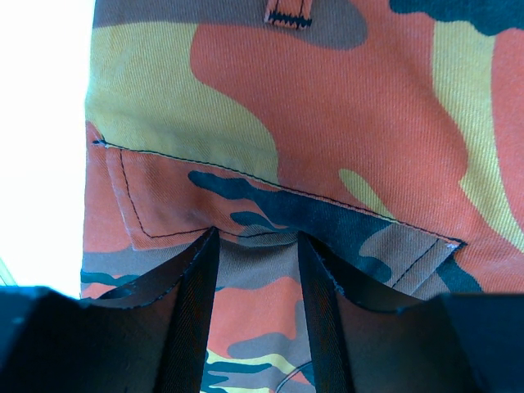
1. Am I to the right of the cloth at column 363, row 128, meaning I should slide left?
Nope
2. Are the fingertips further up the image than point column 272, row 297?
Yep
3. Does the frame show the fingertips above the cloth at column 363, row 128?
Nope
